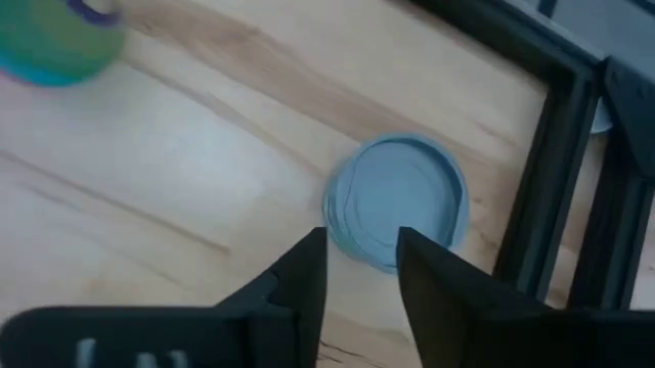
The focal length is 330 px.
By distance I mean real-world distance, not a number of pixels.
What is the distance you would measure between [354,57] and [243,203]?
108 millimetres

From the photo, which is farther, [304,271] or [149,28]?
[149,28]

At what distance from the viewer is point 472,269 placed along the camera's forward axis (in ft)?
0.248

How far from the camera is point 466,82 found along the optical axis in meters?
0.212

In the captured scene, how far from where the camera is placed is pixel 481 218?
0.651ft

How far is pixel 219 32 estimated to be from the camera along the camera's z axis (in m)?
0.184

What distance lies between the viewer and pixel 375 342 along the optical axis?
17.4cm

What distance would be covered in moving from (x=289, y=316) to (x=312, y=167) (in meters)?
0.136

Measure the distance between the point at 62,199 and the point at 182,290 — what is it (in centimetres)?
7.0

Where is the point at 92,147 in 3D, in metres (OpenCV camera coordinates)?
(-0.117, -0.019, 0.161)

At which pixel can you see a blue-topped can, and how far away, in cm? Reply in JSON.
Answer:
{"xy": [398, 199], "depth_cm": 16.0}

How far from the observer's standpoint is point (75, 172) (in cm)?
15.7

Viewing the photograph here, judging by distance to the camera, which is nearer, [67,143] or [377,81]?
[67,143]

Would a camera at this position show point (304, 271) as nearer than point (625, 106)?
Yes

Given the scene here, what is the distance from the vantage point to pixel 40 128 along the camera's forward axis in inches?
6.19

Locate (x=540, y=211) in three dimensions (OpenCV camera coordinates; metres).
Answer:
(0.122, 0.015, 0.195)

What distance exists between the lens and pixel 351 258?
0.584 ft

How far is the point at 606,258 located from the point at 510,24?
15.3cm
